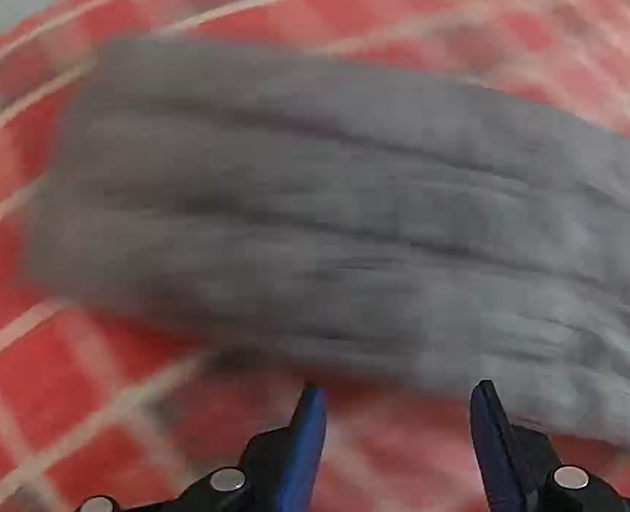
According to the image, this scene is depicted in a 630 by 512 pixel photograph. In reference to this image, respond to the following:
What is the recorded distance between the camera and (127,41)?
0.578 feet

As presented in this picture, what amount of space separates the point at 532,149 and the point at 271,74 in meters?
0.115

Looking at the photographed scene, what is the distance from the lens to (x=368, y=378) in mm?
149

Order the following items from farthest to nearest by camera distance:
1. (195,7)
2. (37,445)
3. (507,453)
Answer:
(195,7) → (37,445) → (507,453)

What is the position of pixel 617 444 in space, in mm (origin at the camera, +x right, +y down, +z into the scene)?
(133, 86, 157)

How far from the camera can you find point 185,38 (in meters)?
0.194

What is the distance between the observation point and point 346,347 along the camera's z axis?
0.146 m

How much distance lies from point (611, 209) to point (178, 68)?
0.648 feet

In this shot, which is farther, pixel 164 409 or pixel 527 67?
pixel 527 67

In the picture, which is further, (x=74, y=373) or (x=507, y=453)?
(x=74, y=373)

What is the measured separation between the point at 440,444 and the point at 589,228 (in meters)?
0.112

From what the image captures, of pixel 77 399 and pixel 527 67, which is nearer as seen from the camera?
pixel 77 399

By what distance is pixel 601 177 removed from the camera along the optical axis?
17.9cm

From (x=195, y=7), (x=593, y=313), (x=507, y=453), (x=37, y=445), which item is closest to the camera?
(x=507, y=453)

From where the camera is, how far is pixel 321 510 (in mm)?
142

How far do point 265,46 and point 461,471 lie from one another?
201mm

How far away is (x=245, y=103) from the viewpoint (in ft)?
0.535

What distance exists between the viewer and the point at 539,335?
154 mm

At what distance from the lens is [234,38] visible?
0.197m

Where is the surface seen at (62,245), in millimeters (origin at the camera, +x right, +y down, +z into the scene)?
(-94, -5, 148)

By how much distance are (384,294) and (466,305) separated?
0.030 metres

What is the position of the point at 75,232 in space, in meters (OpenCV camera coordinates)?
(-0.088, -0.009, 0.148)
